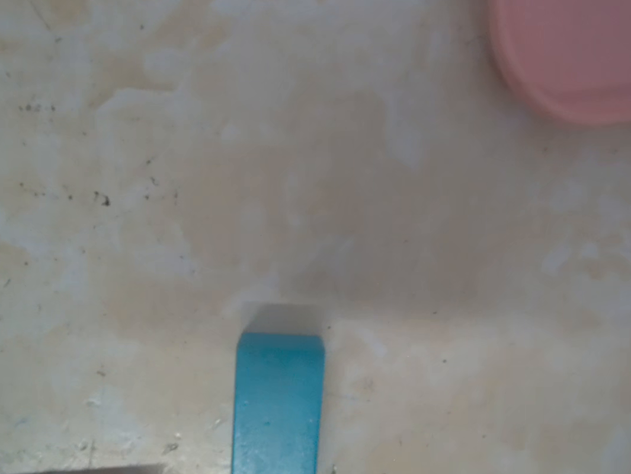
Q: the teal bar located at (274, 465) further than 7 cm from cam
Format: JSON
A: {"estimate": true}
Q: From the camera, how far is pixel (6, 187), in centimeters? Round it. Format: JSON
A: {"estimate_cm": 14}
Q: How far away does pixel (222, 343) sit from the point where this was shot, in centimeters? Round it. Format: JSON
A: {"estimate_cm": 14}
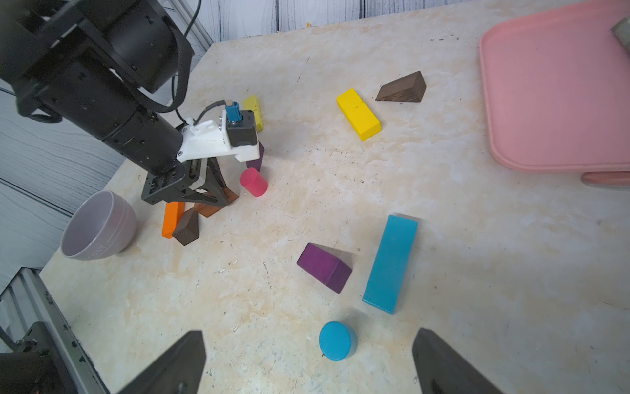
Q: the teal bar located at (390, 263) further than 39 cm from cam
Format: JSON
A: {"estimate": false}
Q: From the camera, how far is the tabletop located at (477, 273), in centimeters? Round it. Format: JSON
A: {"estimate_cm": 20}
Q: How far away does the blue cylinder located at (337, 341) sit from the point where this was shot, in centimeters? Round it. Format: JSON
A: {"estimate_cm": 19}
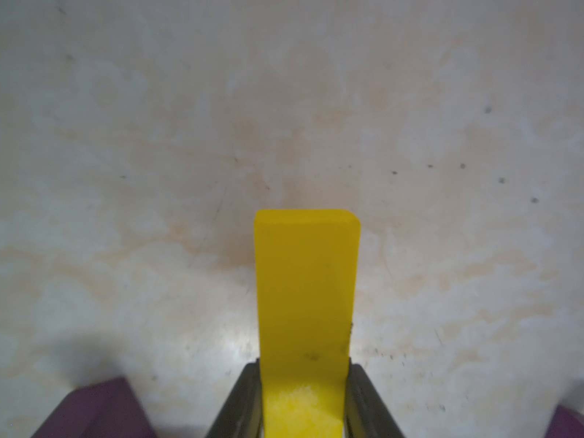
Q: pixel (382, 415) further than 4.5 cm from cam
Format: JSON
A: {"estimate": true}
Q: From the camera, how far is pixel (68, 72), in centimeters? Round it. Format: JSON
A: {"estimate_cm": 9}
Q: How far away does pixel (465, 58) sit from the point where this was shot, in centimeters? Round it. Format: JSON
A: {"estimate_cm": 10}
